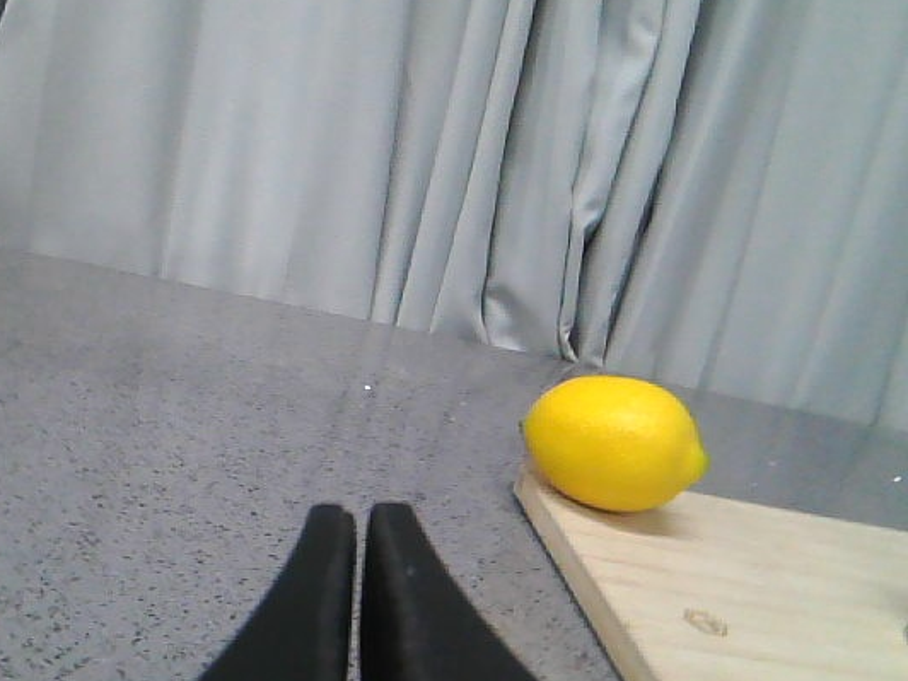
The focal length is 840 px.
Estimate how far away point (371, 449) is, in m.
0.491
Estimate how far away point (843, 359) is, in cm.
84.1
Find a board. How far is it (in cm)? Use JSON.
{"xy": [750, 623], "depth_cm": 35.2}
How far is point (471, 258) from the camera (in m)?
0.786
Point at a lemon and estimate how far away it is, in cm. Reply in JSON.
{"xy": [610, 439], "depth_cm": 40.3}
